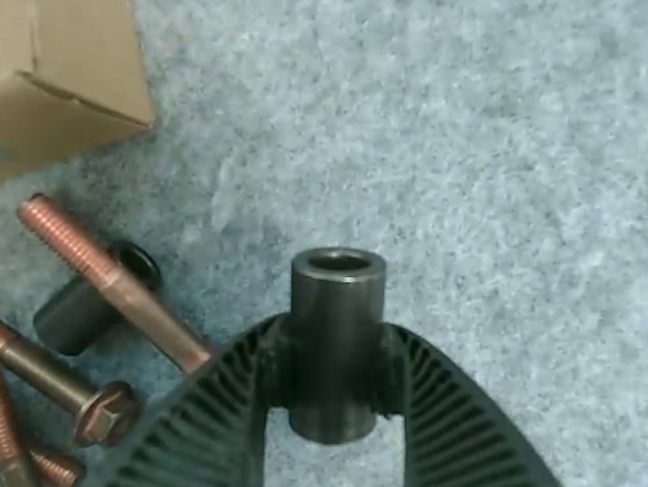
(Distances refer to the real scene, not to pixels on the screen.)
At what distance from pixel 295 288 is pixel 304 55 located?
3.33 inches

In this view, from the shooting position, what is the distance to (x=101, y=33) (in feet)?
0.528

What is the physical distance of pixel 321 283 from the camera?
108mm

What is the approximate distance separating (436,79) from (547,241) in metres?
0.054

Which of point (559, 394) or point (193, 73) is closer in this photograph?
point (559, 394)

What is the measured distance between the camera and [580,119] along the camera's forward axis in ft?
0.490

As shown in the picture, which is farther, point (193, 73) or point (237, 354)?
point (193, 73)

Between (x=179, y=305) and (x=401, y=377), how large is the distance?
0.092 m

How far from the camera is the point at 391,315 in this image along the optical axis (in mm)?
163

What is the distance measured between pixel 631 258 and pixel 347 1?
105 millimetres

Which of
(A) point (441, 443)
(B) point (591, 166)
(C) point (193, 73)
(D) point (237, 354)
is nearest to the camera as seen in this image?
(A) point (441, 443)

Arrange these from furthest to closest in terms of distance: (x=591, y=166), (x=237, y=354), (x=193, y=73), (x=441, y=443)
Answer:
(x=193, y=73) > (x=591, y=166) > (x=237, y=354) > (x=441, y=443)

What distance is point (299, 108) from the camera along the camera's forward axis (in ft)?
0.557

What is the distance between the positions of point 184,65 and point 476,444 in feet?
0.460

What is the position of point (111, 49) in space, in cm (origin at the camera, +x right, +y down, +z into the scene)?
(-5.8, -5.3, 16.5)

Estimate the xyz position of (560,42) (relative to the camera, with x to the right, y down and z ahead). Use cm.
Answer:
(6.3, -5.4, 15.0)

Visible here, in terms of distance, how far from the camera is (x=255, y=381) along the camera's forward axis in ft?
0.344

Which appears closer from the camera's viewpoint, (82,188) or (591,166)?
(591,166)

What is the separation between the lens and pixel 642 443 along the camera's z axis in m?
0.145

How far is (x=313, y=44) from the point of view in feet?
0.552

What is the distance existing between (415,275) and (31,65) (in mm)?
105

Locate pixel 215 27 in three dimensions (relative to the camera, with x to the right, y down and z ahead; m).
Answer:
(-0.032, -0.065, 0.176)

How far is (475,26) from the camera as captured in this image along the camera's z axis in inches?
6.14
